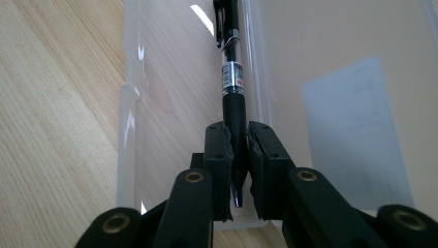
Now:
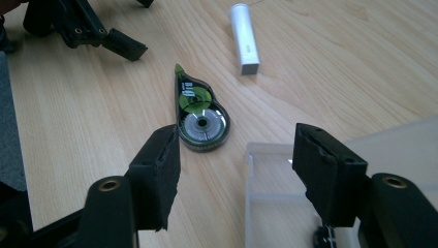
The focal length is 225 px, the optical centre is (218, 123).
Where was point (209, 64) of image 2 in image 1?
out of view
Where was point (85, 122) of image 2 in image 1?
out of view
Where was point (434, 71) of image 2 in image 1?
out of view
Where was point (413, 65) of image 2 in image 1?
out of view
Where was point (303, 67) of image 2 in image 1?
out of view
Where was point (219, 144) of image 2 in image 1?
out of view
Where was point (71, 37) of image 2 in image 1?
moved
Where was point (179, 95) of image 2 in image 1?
out of view
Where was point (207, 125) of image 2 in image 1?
out of view
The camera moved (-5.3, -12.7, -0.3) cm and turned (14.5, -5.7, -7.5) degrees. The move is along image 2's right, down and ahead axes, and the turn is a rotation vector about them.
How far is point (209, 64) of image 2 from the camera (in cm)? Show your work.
In image 1: out of view, so can't triangulate
Estimated depth ~ 25.4 cm
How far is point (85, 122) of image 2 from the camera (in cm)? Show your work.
In image 1: out of view, so can't triangulate
Estimated depth ~ 21.8 cm
